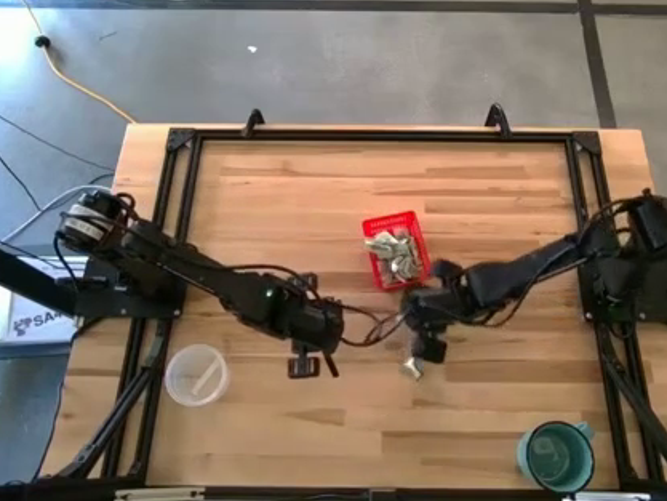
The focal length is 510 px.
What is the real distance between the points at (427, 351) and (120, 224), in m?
0.53
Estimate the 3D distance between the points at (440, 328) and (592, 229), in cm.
34.9
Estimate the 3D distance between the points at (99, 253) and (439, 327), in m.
0.56
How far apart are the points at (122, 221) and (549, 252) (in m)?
0.61
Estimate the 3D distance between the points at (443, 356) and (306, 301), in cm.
26.2
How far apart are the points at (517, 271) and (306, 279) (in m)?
0.37
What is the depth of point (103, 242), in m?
0.68
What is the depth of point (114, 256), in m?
0.67
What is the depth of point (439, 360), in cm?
89.1
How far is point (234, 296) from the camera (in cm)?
71.2
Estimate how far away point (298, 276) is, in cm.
91.9
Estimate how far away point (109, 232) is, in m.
0.69
